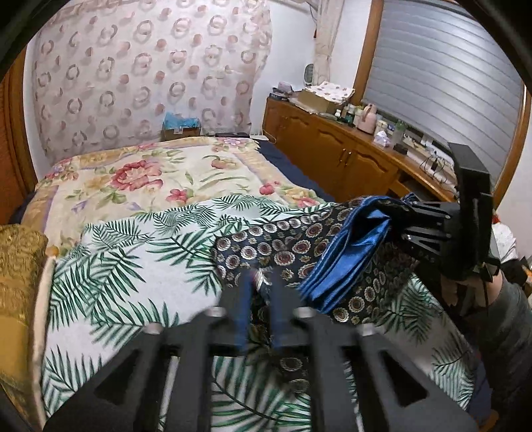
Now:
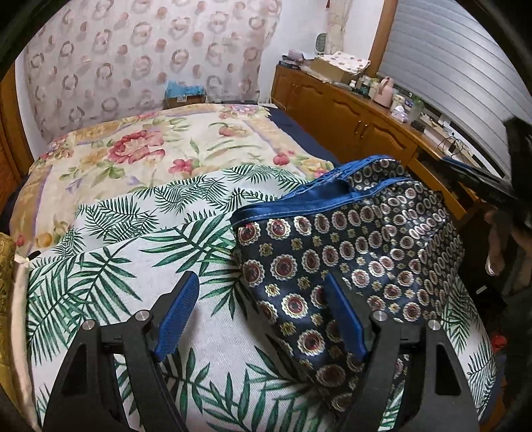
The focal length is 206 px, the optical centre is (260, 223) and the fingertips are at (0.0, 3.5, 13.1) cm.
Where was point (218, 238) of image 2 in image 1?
[201, 245]
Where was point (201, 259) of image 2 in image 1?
[188, 257]
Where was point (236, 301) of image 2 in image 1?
[209, 284]
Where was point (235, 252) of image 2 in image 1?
[211, 253]
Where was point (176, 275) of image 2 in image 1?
[170, 267]
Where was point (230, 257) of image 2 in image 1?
[209, 257]
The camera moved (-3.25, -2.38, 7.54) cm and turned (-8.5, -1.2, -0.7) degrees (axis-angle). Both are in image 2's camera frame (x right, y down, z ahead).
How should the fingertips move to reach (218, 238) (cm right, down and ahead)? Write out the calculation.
Same point in image 1: (201, 245)
Lens distortion: small
Without the rotation = (201, 245) rotated by (8.5, 1.2, 0.7) degrees = (206, 214)
Shift in y = 214 - 238 = -24 px
Pixels from centre = 214 - 223 = -9 px
Depth = (focal length × move down - pixels from centre × move ahead) / shift = (206 × (-2.38) - (-9) × 7.54) / (-24) = (-490.28 - (-67.86)) / (-24) = -422.42 / (-24) = 17.6 cm
Right of the camera = (x - centre x) × depth / focal length = (218 - 260) × 17.6 / 206 = -3.6 cm
Down from the camera = (y - centre y) × depth / focal length = (238 - 223) × 17.6 / 206 = 1.3 cm
From the fingertips = (right, down, depth) - fingertips = (-3.6, 1.3, 17.6) - (0.0, 3.5, 13.1) = (-3.6, -2.2, 4.5) cm
Is that point where the fingertips would close? no
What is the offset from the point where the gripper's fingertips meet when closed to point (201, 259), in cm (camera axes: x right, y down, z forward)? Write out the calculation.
Same point in image 1: (188, 257)
Lens distortion: small
Without the rotation = (188, 257) rotated by (8.5, 1.2, 0.7) degrees = (193, 225)
Shift in y = 225 - 259 = -34 px
Pixels from centre = 225 - 223 = 2 px
Depth = (focal length × move down - pixels from centre × move ahead) / shift = (206 × (-2.38) - 2 × 7.54) / (-34) = (-490.28 - 15.08) / (-34) = -505.36 / (-34) = 14.9 cm
Right of the camera ≈ -4.4 cm
Down from the camera ≈ 2.7 cm
From the fingertips = (right, down, depth) - fingertips = (-4.4, 2.7, 14.9) - (0.0, 3.5, 13.1) = (-4.4, -0.8, 1.8) cm
Is that point where the fingertips would close? no
